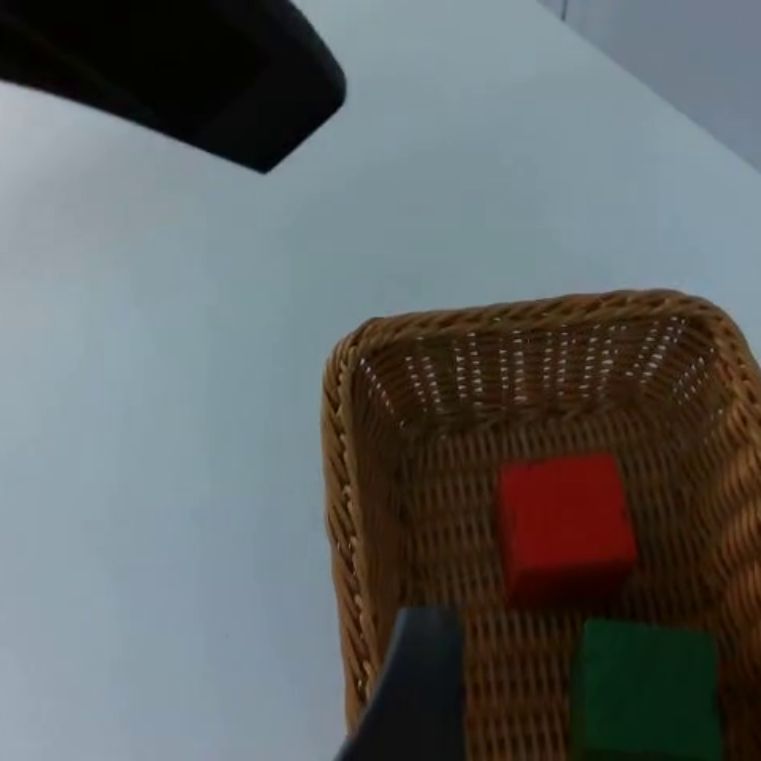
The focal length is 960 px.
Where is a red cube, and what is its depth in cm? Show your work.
Position in the image: (563, 527)
Endpoints: (557, 457), (574, 600)
Size in the image = sqrt((574 - 557)^2 + (600 - 457)^2) = 144 px
Actual size ≈ 6.2 cm
Depth = focal length * actual size / size in the image = 960 * 6.2 / 144 = 41.3 cm
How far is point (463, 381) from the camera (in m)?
0.467
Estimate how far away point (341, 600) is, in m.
0.383
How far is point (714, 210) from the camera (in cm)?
56.8
